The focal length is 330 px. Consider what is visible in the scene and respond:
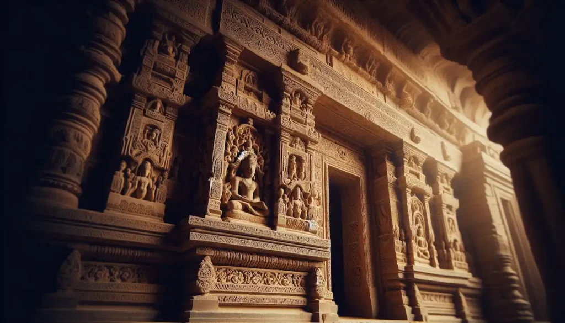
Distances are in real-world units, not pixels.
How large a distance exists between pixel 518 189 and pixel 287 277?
2080mm

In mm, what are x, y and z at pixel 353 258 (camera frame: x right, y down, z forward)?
(1099, 1486, 5137)

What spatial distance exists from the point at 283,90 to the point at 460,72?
16.5ft

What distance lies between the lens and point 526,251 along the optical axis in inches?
277

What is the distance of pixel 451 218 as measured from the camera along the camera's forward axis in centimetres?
610

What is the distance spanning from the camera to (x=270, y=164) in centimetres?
371

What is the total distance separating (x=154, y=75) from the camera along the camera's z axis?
3160mm

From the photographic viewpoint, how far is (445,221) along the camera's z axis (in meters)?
5.88

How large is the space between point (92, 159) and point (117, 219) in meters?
0.66

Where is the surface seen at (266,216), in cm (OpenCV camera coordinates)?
(-16, 56, 339)

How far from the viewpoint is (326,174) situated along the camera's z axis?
16.5 feet

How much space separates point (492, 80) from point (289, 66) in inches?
95.1

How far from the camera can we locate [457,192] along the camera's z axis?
713cm

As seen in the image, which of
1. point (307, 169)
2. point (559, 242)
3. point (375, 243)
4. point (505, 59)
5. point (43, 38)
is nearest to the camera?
point (559, 242)

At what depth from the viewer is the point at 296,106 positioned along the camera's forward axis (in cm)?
408

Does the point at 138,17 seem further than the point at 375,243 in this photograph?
No

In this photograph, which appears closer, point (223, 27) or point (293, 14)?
point (223, 27)

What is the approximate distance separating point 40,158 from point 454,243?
6061 millimetres

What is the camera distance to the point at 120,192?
2668mm

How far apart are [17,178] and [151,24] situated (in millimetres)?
1797

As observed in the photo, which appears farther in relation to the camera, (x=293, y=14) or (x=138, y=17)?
(x=293, y=14)

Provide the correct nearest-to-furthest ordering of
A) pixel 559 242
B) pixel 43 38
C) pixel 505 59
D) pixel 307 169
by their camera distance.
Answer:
pixel 559 242 < pixel 505 59 < pixel 43 38 < pixel 307 169

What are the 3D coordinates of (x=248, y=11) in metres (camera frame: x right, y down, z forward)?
(-0.41, -1.78, 3.97)
